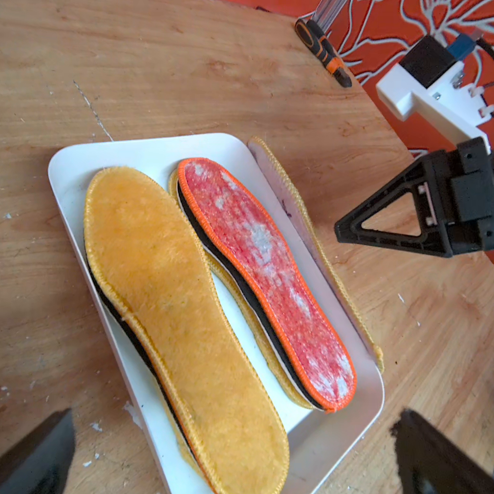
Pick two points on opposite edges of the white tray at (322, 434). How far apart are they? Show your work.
Real span ≈ 18.4 cm
Opposite edges: (118, 362), (327, 281)
Span in the image = sqrt((327 - 118)^2 + (362 - 281)^2) = 224 px
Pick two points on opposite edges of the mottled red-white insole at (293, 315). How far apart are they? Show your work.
Real span ≈ 23.7 cm
Opposite edges: (196, 158), (348, 403)
Span in the image = sqrt((348 - 196)^2 + (403 - 158)^2) = 288 px
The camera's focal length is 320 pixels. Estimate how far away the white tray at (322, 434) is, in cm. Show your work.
Depth = focal length * real span / span in the image = 320 * 18.4 / 224 = 26.3 cm
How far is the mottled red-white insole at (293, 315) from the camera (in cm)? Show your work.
Depth = focal length * real span / span in the image = 320 * 23.7 / 288 = 26.3 cm
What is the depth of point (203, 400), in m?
0.196
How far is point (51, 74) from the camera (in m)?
0.306
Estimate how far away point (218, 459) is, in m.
0.186
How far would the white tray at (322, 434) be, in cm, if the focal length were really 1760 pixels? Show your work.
Depth = focal length * real span / span in the image = 1760 * 18.4 / 224 = 144.6 cm
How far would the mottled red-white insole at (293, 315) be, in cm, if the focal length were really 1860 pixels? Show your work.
Depth = focal length * real span / span in the image = 1860 * 23.7 / 288 = 153.1 cm
